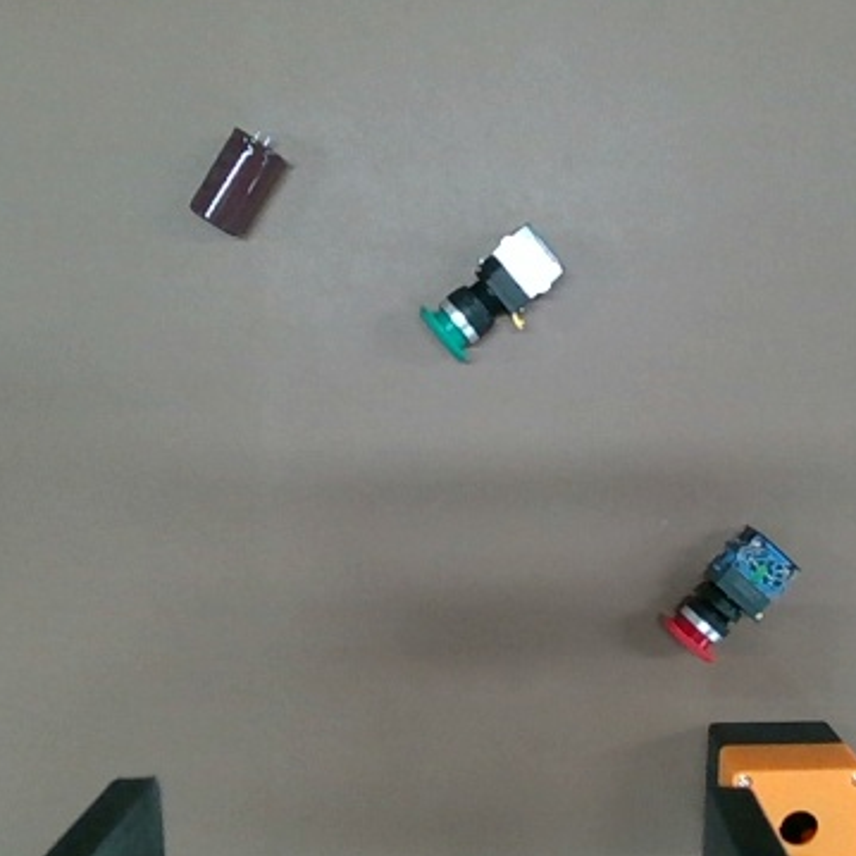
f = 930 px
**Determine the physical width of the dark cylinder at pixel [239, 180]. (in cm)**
3.4

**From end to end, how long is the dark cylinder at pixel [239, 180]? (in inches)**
2.1

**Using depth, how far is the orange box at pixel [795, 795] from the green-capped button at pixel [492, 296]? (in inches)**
12.8

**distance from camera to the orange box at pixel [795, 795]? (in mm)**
514

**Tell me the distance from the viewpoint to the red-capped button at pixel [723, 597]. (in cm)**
54.2

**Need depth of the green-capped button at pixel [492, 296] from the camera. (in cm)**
50.8

